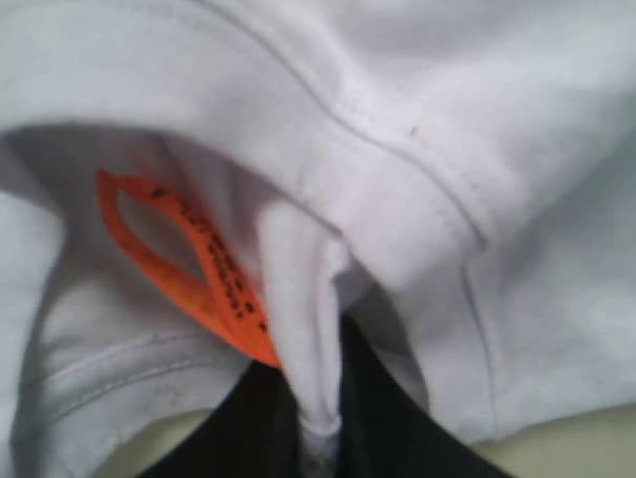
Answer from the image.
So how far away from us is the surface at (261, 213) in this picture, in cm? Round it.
About 10 cm.
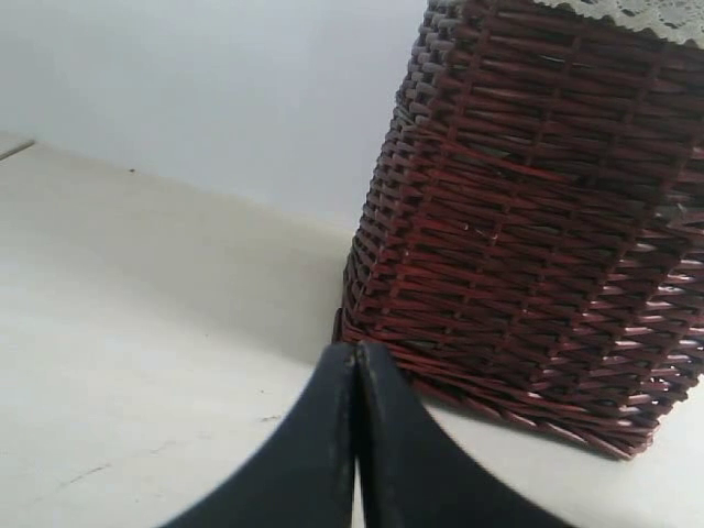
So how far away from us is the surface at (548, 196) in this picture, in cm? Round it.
About 36 cm.
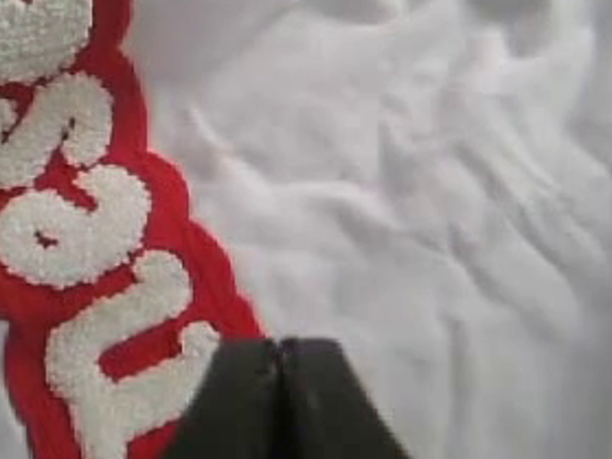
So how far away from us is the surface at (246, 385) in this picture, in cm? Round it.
About 10 cm.
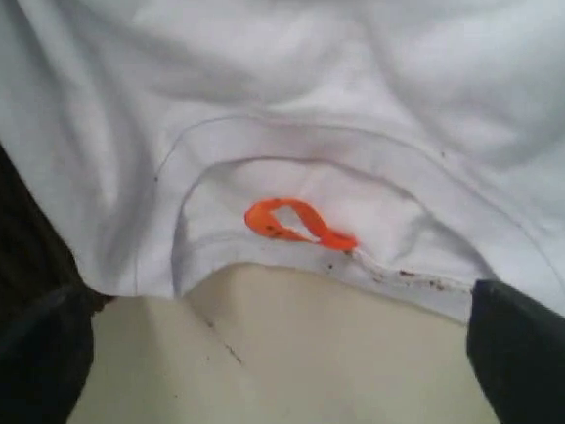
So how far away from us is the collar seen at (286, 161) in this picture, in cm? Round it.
About 20 cm.
